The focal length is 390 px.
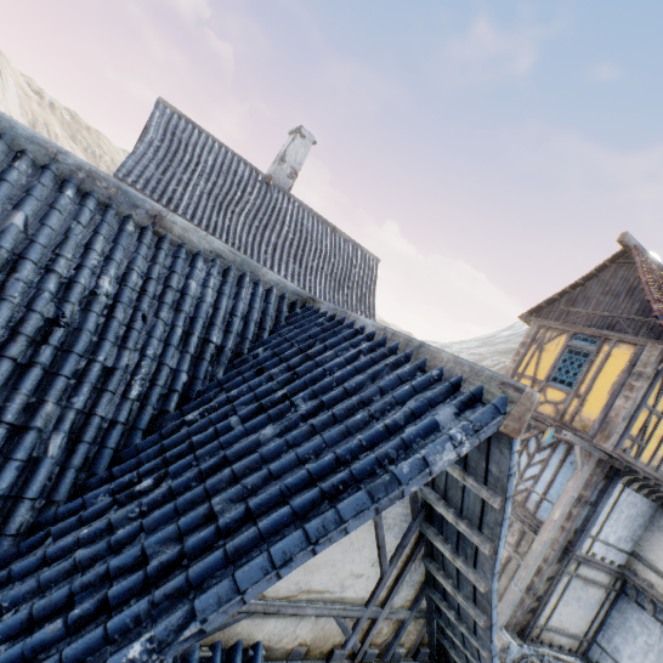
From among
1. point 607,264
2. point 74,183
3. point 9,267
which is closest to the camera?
point 9,267

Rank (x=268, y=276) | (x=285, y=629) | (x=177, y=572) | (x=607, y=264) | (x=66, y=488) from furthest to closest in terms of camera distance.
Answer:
(x=607, y=264), (x=268, y=276), (x=285, y=629), (x=66, y=488), (x=177, y=572)

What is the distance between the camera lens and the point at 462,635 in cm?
379

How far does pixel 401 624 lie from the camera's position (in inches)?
157

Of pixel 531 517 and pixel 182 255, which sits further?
pixel 531 517

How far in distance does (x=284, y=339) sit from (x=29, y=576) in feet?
8.68

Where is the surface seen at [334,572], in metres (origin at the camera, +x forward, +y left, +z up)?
(3.34, -0.02, -2.05)

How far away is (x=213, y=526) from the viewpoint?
2.16 m

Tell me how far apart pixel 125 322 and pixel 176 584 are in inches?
89.6

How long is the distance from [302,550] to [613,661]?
51.9ft

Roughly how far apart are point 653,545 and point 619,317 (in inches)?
273

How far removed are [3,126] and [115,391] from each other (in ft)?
8.05

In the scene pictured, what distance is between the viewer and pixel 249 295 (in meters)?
4.45

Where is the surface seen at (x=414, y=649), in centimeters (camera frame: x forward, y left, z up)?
(423, -88, -340)

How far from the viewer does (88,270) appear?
329cm

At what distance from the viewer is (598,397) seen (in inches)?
433

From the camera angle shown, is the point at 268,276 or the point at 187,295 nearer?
the point at 187,295

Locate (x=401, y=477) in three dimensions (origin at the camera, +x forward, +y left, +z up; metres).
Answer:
(2.17, -0.38, -0.81)

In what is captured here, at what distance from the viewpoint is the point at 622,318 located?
37.9ft

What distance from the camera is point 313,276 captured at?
1411cm

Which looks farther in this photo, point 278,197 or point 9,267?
point 278,197

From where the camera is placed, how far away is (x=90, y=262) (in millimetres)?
3324

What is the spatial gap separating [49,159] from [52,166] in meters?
0.07
